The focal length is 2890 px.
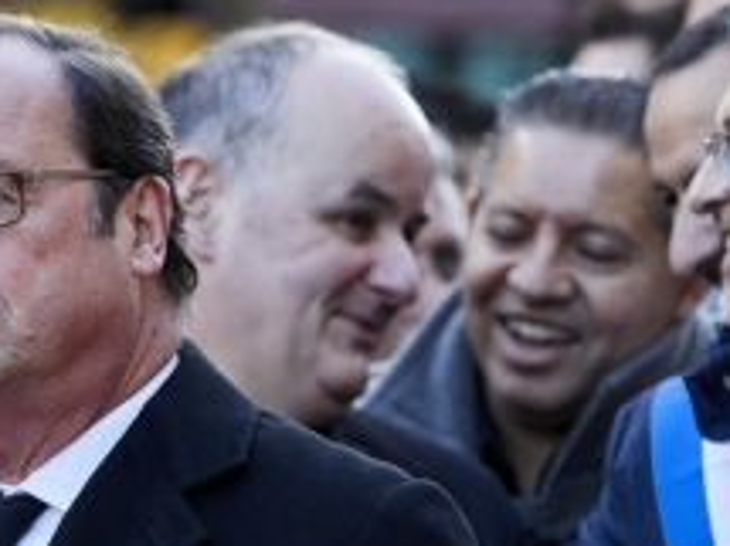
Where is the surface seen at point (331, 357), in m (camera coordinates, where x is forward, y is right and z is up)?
(5.29, -0.06, -0.16)

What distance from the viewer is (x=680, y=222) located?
17.4 feet

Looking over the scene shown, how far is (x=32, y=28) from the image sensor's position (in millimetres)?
3821

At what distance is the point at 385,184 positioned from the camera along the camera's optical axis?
212 inches

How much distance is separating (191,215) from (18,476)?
1701mm

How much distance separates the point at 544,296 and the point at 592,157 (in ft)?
1.00

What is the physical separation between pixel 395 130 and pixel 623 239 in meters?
0.69

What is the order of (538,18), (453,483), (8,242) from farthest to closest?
(538,18) > (453,483) > (8,242)

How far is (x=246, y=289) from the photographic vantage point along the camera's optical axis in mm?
5285

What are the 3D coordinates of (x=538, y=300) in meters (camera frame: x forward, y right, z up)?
(5.80, 0.35, -0.05)

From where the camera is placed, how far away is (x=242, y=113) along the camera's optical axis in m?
5.42

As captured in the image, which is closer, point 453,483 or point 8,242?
point 8,242

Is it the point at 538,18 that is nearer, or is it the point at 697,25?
the point at 697,25

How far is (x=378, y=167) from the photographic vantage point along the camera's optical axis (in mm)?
5377

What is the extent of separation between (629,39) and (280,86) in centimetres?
241

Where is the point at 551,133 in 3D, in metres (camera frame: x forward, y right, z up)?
(5.89, 0.38, 0.28)

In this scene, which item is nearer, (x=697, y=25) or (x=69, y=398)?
(x=69, y=398)

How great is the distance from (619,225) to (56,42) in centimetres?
226

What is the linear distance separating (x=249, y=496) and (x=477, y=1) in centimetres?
2873

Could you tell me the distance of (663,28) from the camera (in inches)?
298

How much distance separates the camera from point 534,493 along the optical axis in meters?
5.83

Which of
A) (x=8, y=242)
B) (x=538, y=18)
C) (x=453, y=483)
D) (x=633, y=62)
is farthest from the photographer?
(x=538, y=18)

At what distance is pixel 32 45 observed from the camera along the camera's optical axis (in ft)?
12.4
